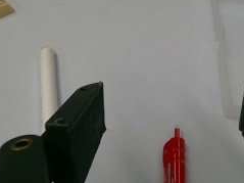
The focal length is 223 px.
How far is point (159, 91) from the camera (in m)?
0.20
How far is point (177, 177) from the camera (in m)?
0.15
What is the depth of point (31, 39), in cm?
23.5
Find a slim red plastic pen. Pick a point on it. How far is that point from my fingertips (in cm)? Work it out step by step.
Where the fingertips would meet: at (168, 93), depth ≈ 11.2 cm
Slim red plastic pen: at (175, 167), depth ≈ 15.2 cm
Ahead = object depth - fingertip depth = 15.2 - 11.2 = 4.0 cm
Right of the fingertips ≈ 0.8 cm
Down from the fingertips ≈ 5.3 cm
Total distance = sqrt(ahead^2 + right^2 + down^2) = sqrt(4.0^2 + 0.8^2 + 5.3^2) = 6.7 cm
